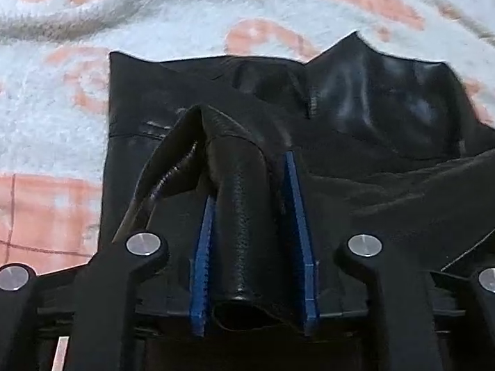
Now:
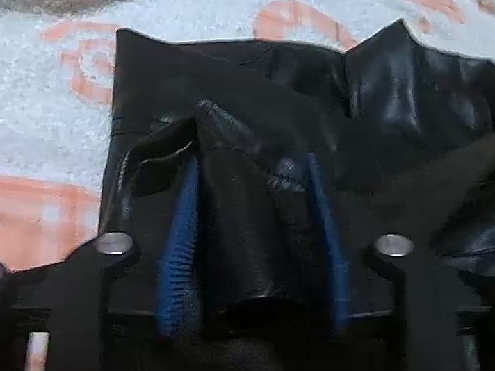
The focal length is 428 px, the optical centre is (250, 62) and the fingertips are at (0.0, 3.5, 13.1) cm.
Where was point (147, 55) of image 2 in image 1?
[134, 72]
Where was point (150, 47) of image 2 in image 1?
[137, 66]
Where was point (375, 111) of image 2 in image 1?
[331, 113]
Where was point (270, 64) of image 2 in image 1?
[235, 77]
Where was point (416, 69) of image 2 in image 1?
[371, 74]
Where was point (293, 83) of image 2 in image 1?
[257, 92]
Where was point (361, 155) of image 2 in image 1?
[325, 154]
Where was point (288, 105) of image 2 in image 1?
[255, 110]
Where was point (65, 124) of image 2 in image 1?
[70, 131]
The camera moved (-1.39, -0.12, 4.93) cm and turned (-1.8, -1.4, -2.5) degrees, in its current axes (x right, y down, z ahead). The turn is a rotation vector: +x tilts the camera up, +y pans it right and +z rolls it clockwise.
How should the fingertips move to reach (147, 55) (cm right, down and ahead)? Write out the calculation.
Same point in image 1: (134, 72)
Lens distortion: small
With the camera's turn undone = (134, 72) rotated by (1.8, 1.4, 2.5) degrees = (145, 54)
Disparity in x = 145 - 147 = -2 px, too small to triangulate
Estimated depth ~ 21.1 cm
Right of the camera = (x - centre x) * depth / focal length = (147 - 250) * 21.1 / 428 = -5.1 cm
Down from the camera = (y - centre y) * depth / focal length = (55 - 62) * 21.1 / 428 = -0.3 cm
From the fingertips = (right, down, depth) - fingertips = (-5.1, -0.3, 21.1) - (0.0, 3.5, 13.1) = (-5.1, -3.8, 8.0) cm
Between the fingers? no
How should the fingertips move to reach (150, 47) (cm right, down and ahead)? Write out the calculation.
Same point in image 1: (137, 66)
Lens distortion: small
With the camera's turn undone = (137, 66) rotated by (1.8, 1.4, 2.5) degrees = (148, 48)
Disparity in x = 148 - 150 = -2 px, too small to triangulate
Estimated depth ~ 21.6 cm
Right of the camera ~ -5.2 cm
Down from the camera ~ -0.8 cm
From the fingertips = (right, down, depth) - fingertips = (-5.2, -0.8, 21.6) - (0.0, 3.5, 13.1) = (-5.2, -4.3, 8.5) cm
Between the fingers? no
